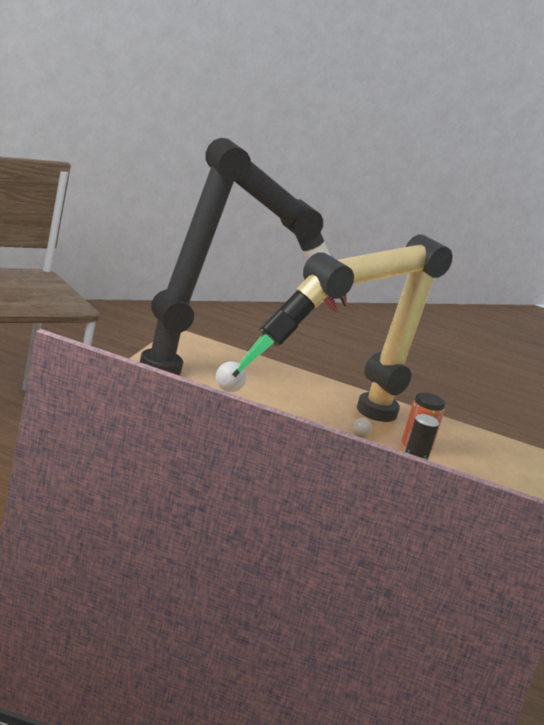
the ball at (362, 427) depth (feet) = 9
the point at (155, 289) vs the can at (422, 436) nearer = can at (422, 436)
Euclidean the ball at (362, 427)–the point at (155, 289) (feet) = 10
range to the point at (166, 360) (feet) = 10
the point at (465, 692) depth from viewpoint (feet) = 8
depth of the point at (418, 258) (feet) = 9
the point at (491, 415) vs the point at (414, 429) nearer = point at (414, 429)
